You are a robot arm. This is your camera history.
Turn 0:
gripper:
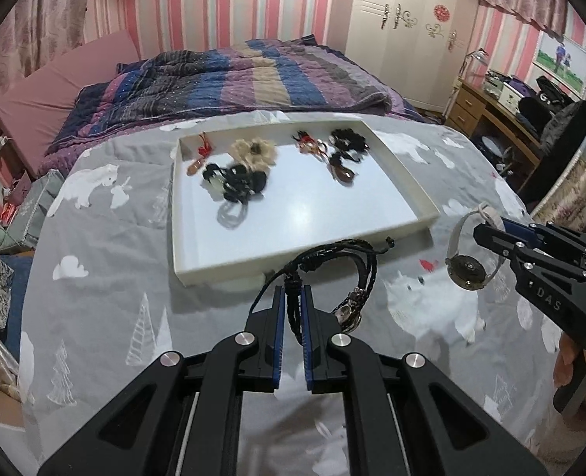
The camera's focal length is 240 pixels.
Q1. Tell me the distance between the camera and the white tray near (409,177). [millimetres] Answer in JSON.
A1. {"value_mm": 328}

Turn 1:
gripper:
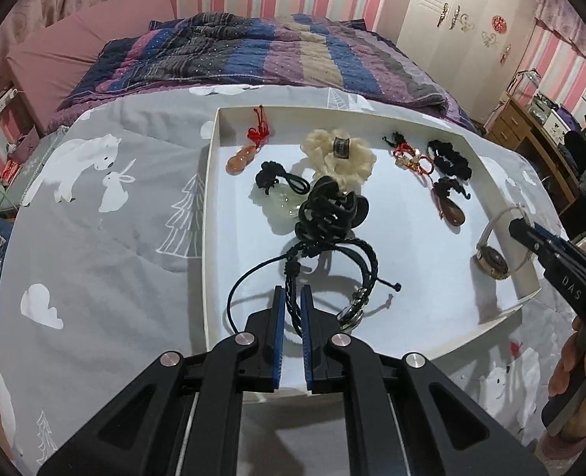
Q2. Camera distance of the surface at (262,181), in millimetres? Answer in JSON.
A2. {"value_mm": 189}

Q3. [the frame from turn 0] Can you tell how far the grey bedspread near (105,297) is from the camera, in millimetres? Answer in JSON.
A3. {"value_mm": 205}

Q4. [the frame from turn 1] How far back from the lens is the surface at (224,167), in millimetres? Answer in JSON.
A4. {"value_mm": 207}

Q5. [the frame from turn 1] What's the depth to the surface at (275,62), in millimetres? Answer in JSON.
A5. {"value_mm": 821}

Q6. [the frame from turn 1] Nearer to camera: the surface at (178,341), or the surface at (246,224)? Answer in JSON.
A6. {"value": "surface at (178,341)"}

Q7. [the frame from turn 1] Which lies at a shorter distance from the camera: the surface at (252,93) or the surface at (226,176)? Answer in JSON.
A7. {"value": "surface at (226,176)"}

